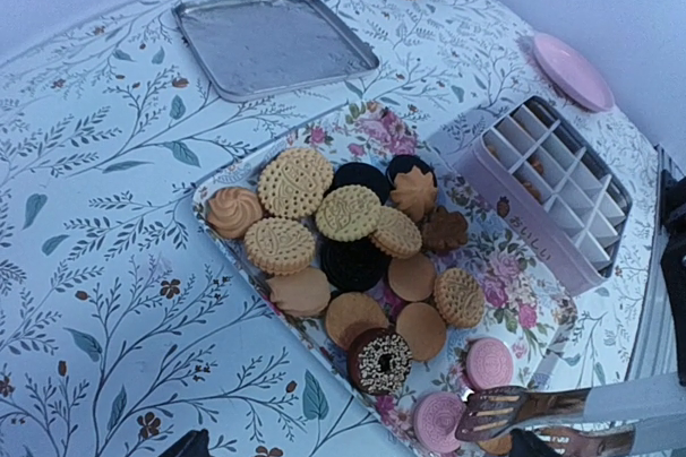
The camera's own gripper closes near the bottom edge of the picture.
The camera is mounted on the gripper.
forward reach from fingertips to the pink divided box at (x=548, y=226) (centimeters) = 22.8
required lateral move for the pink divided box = right
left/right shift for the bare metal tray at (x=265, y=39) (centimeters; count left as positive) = 10.3
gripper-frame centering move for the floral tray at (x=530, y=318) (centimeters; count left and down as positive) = (-15.2, 9.7)
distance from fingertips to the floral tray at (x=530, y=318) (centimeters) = 27.2
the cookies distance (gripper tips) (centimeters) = 18.1
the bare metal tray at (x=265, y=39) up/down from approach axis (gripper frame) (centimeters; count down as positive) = -14.8
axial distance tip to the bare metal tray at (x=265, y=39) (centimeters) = 37.1
